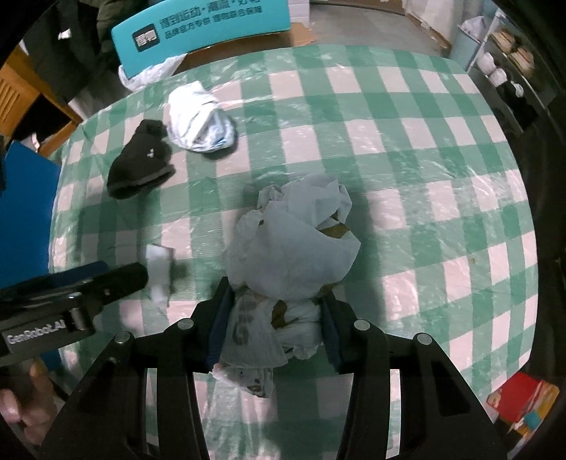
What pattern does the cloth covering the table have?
It has a green and white checked pattern.
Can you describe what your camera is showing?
A black gripper is over a crumpled pale bundle on a covered table, with a smaller white bundle, a dark bundle and a small pale item nearby, and part of a person's hand at the lower left.
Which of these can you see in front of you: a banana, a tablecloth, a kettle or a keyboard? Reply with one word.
Tablecloth
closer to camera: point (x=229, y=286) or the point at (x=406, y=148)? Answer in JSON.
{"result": "point (x=229, y=286)"}
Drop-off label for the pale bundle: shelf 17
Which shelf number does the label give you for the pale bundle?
The label says the pale bundle goes to shelf 17.
